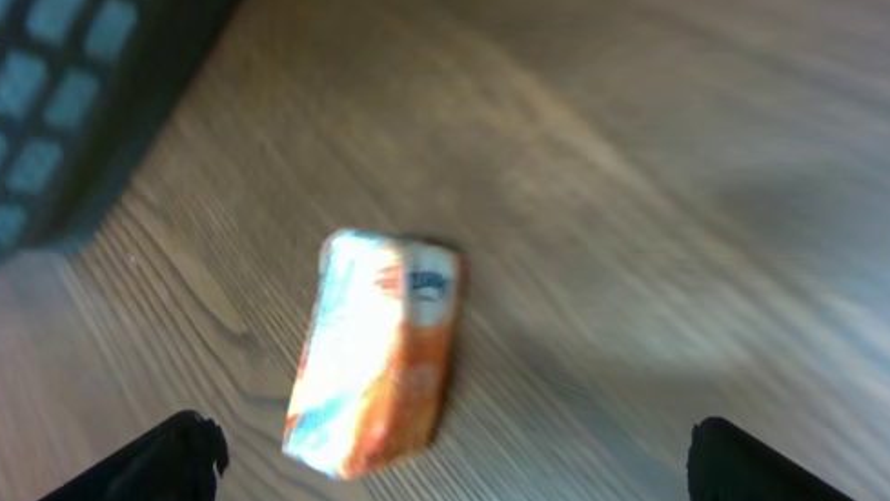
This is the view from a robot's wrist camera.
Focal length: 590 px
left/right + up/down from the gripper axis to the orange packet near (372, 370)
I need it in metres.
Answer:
Move the gripper 0.028 metres to the left and 0.041 metres down.
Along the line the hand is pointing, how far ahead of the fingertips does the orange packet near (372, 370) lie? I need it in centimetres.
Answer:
Still 7.1 centimetres.
